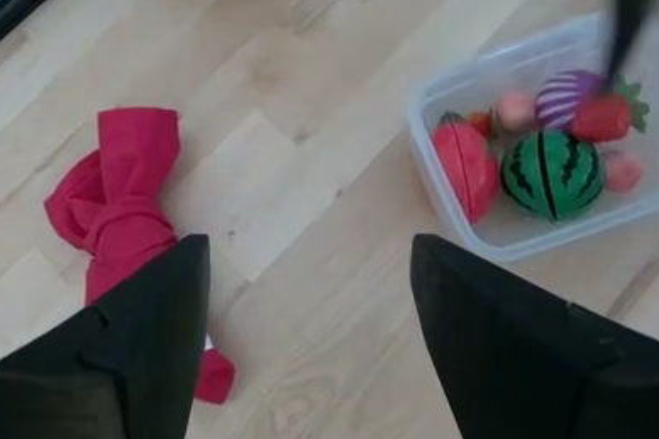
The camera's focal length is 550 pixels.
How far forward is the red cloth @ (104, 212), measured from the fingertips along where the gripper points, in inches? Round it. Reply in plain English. Ignoring sideways offset, the red cloth @ (104, 212) is ahead of the fingertips along the gripper's axis by 9 in.
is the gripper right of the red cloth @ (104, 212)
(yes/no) Yes
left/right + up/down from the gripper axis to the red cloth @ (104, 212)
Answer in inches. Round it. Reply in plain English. The sideways and vertical offset from the gripper's axis to the red cloth @ (104, 212) is 5 in to the left and 4 in down.
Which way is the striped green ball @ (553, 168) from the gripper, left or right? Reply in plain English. To line up with the striped green ball @ (553, 168), the gripper must shift right.
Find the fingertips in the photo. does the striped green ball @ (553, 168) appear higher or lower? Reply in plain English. In the photo, the striped green ball @ (553, 168) appears higher than the fingertips.
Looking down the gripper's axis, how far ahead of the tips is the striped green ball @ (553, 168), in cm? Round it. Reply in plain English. Only counting the approach direction, the striped green ball @ (553, 168) is forward of the fingertip plane by 22 cm.
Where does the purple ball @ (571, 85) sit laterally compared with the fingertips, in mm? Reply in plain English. The lateral offset of the purple ball @ (571, 85) from the gripper fingertips is 200 mm to the right.
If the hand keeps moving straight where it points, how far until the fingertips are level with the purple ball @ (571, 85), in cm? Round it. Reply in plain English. Looking down the gripper's axis, the fingertips are behind the purple ball @ (571, 85) by 28 cm.
